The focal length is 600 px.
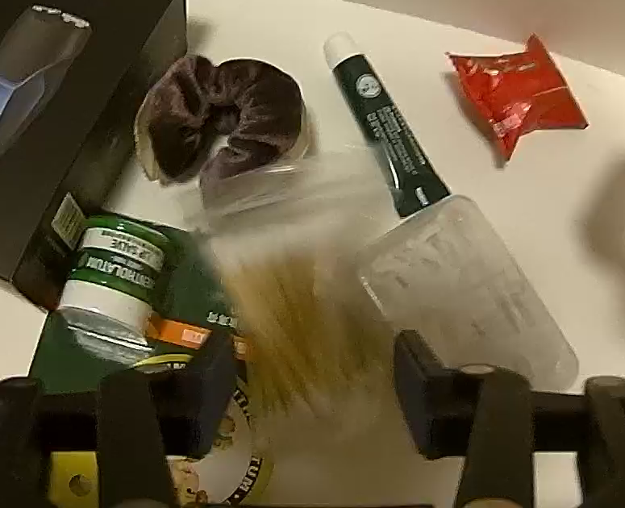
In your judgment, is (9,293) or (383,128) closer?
(9,293)

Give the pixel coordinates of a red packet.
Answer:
(523, 91)

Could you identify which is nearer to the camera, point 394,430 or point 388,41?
point 394,430

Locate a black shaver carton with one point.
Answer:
[7,111]

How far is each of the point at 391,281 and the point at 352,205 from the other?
0.039m

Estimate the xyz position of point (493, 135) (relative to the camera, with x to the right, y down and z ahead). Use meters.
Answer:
(0.076, -0.049, 0.242)

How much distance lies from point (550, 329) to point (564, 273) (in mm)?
44

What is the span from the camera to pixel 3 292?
0.209 meters

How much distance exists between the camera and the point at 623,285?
0.818 feet

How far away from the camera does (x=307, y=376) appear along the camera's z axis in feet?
0.647

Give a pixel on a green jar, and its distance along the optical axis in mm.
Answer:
(112, 281), 188 mm

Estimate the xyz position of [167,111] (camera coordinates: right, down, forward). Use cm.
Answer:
(-5.2, -5.0, 20.6)

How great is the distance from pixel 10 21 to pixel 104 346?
0.408ft

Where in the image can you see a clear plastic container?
(467, 297)

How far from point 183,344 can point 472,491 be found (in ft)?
0.518

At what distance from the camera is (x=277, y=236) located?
0.206 metres

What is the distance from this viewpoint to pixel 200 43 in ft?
0.826

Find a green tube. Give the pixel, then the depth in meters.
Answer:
(386, 127), 0.240 meters

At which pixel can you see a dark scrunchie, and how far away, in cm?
(225, 119), 20.9 cm

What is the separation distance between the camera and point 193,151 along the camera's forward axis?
211 mm

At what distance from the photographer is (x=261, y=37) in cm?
25.7

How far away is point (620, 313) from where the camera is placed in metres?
0.245

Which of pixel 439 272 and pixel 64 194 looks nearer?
pixel 64 194
